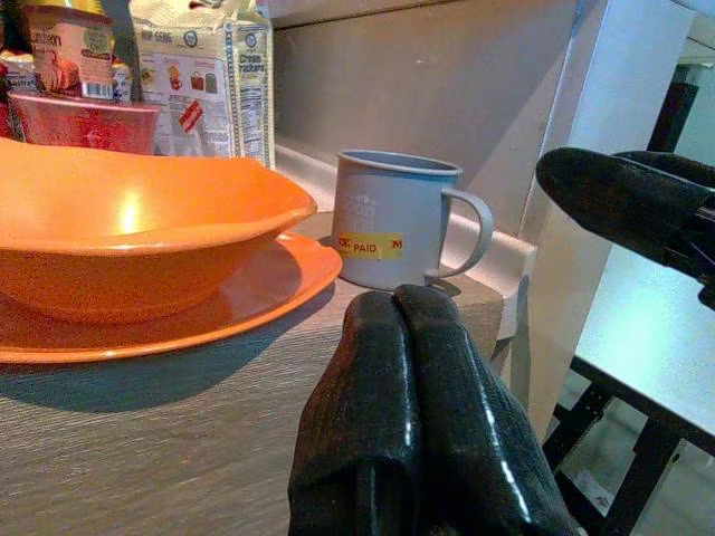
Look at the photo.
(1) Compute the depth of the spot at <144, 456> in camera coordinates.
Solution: Depth: 205 mm.
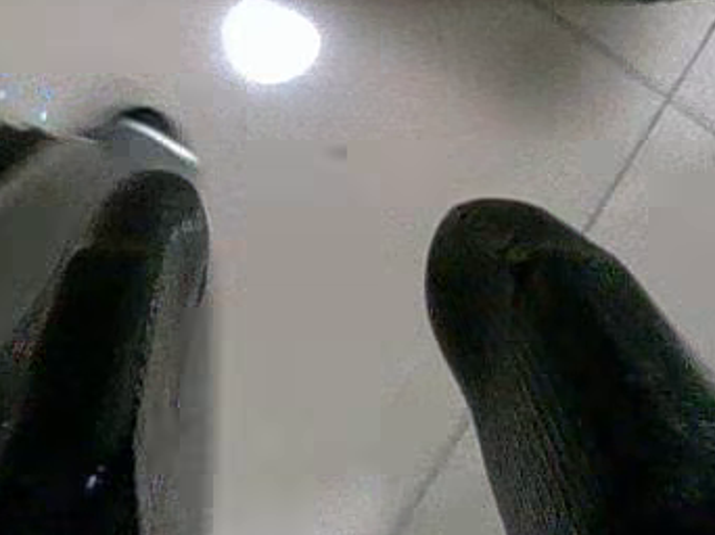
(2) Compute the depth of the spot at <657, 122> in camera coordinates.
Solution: Depth: 681 mm.
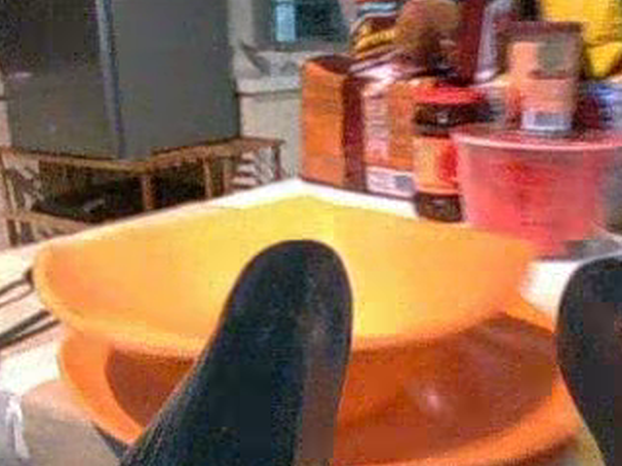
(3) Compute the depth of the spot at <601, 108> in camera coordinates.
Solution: Depth: 556 mm.
